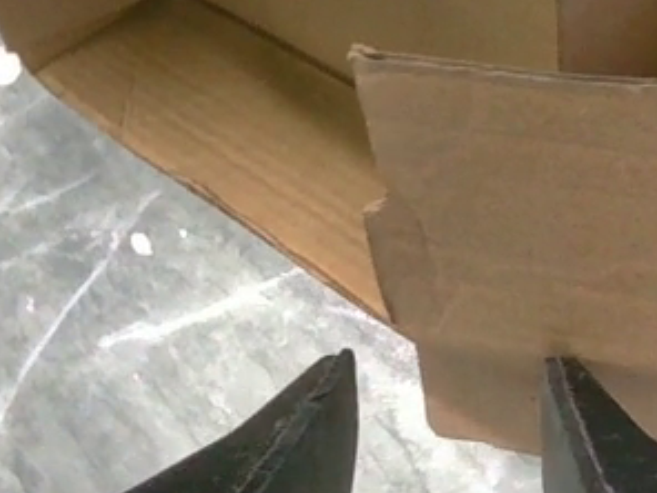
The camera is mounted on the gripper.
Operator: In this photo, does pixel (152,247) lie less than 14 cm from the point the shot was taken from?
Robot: nope
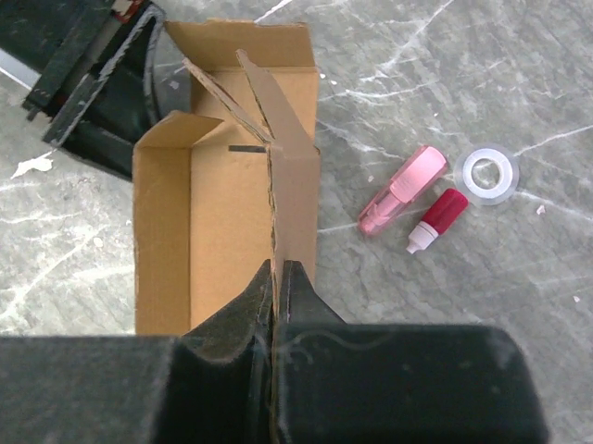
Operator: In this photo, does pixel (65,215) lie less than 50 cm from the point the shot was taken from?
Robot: yep
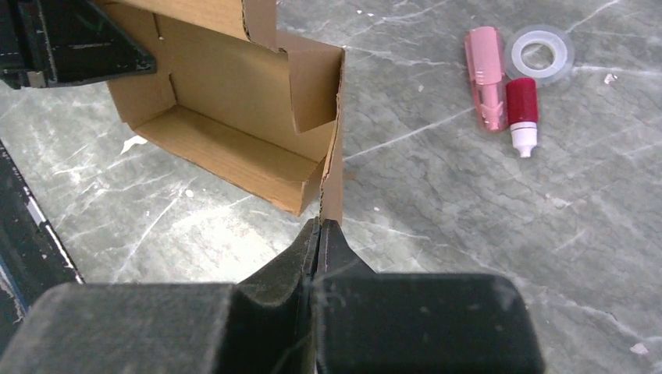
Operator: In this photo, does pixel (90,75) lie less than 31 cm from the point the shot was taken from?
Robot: yep
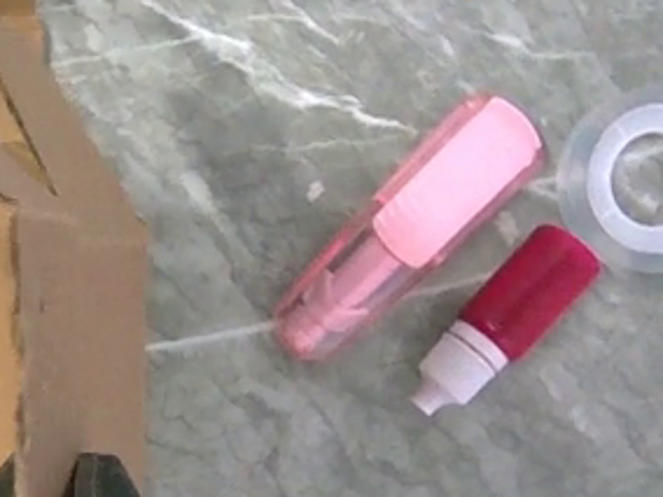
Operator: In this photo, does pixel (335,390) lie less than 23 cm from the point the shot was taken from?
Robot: nope
